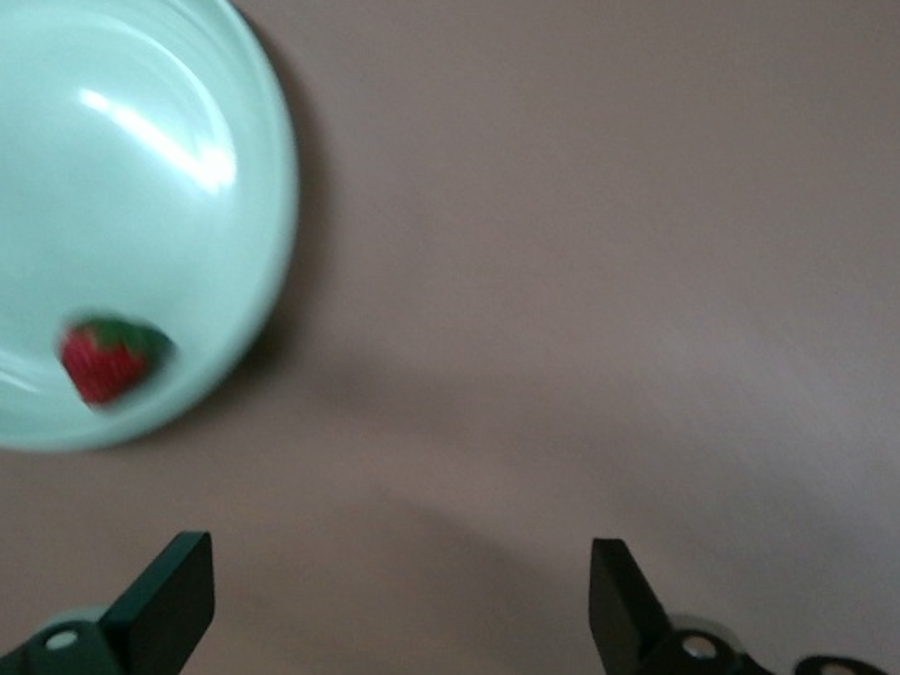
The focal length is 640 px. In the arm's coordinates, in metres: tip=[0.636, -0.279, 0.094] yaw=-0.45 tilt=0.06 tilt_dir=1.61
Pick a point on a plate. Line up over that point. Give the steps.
Plate: pixel (65, 208)
Spot straight below the gripper: (424, 473)
Offset right in the picture: about -0.141 m
Offset up in the picture: about 0.110 m
Picture right, in the arm's axes = (cos(yaw), sin(yaw)) = (cos(-0.45), sin(-0.45)) = (0.900, -0.435)
Picture up, in the arm's axes = (-sin(yaw), cos(yaw)) = (0.435, 0.900)
Move = offset right * picture right + offset up * picture up = -0.141 * (0.900, -0.435) + 0.110 * (0.435, 0.900) = (-0.079, 0.160) m
Target = tip + move = (0.636, -0.279) + (-0.079, 0.160) = (0.557, -0.119) m
Distance to move = sqrt((-0.079)^2 + 0.160^2) = 0.178 m
Lined up before the move (within 0.02 m)? 0.178 >= 0.02, so no
